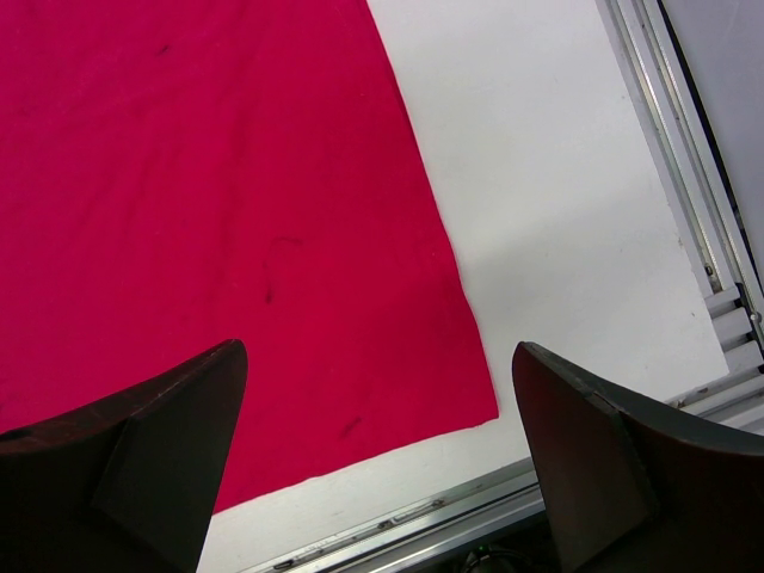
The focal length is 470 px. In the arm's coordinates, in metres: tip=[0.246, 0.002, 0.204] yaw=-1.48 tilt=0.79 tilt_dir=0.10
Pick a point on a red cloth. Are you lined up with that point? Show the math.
Red cloth: pixel (213, 179)
Spot straight below the gripper: (377, 288)
Offset right in the image ≈ -0.121 m
Offset up in the image ≈ 0.079 m
Image right, in the arm's axes = (cos(yaw), sin(yaw)) = (cos(-1.48), sin(-1.48)) = (0.091, -0.996)
Image up, in the arm's axes = (-sin(yaw), cos(yaw)) = (0.996, 0.091)
Move = offset right × image right + offset up × image up = -0.121 × (0.091, -0.996) + 0.079 × (0.996, 0.091) = (0.068, 0.128) m
Target = tip + move = (0.246, 0.002) + (0.068, 0.128) = (0.314, 0.130) m
Length of the move = √(0.068² + 0.128²) = 0.145 m
Lined up (within 0.02 m)? 0.145 ≥ 0.02, so no
